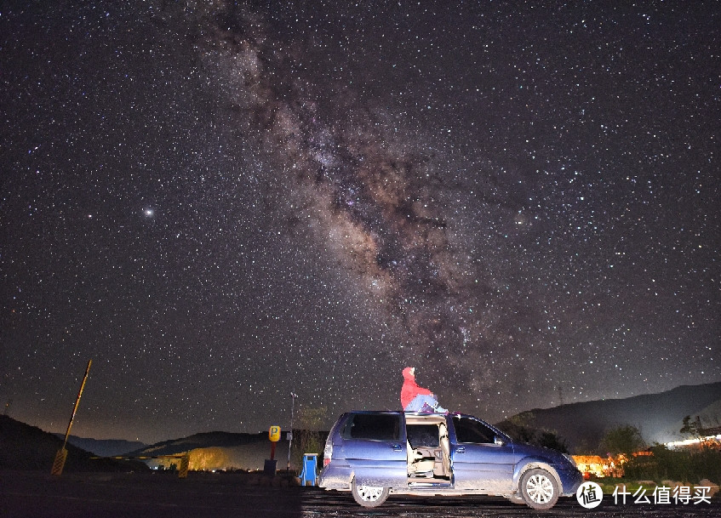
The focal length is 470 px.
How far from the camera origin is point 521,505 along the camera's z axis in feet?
31.9

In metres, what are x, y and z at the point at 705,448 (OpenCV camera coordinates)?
(12.37, 6.81, 16.98)

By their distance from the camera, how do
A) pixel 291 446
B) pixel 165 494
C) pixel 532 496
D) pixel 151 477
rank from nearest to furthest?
pixel 532 496
pixel 165 494
pixel 151 477
pixel 291 446

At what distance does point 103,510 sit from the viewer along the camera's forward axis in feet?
23.5

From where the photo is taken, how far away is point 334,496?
11641mm

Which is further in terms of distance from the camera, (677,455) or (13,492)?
(677,455)

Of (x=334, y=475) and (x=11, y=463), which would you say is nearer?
(x=334, y=475)

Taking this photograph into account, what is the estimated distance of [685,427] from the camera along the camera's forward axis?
5075 cm

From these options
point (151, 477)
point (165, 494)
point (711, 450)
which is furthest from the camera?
point (151, 477)

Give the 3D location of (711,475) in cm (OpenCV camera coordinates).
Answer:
(1189, 736, 1605)

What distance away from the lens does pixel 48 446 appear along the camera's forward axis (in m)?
67.2

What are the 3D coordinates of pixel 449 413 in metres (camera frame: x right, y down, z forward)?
(1.84, 3.22, 9.84)

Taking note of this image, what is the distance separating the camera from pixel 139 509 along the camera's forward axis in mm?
7371

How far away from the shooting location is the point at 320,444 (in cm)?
3631

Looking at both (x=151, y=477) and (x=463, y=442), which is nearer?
(x=463, y=442)

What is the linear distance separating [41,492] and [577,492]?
37.8ft

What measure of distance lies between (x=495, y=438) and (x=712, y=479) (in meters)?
11.9

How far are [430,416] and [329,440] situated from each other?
2.09m

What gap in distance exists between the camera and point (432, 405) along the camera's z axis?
12023 millimetres

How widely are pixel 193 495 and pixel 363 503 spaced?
4.18 metres

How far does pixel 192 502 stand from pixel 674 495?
37.1 ft

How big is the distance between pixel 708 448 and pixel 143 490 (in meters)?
18.6

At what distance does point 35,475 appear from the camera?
774 inches
